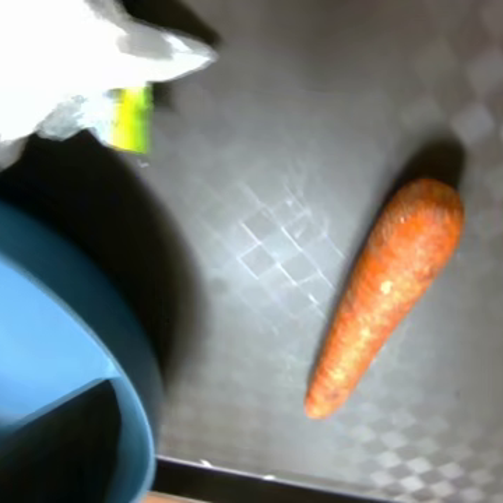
> so is the carrot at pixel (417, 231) left of the tool tip or what
Answer yes or no.
no
> so is the large blue bowl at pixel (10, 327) left of the tool tip or what
Answer yes or no.
yes
> Could you estimate how far the carrot is from the camera? A rough figure will do.
Somewhere near 149 mm.
